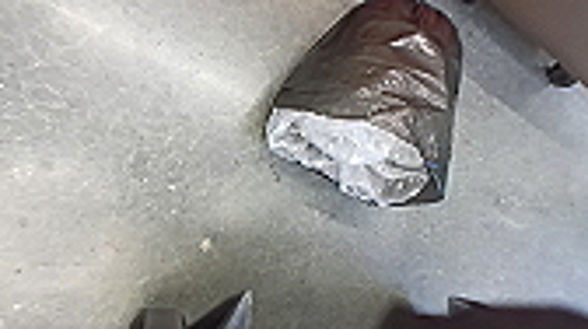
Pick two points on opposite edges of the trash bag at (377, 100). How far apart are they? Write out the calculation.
True span ≈ 25.7 cm
Opposite edges: (282, 89), (452, 110)
Apparent span = sqrt((452 - 282)^2 + (110 - 89)^2) = 171 px
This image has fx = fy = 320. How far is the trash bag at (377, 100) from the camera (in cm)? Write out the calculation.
Depth = focal length * true span / apparent span = 320 * 25.7 / 171 = 48.1 cm
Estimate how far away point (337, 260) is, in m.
0.67
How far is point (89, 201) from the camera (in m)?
0.48
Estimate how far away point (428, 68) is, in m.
0.47
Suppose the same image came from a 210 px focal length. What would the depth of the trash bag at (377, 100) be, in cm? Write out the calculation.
Depth = focal length * true span / apparent span = 210 * 25.7 / 171 = 31.6 cm
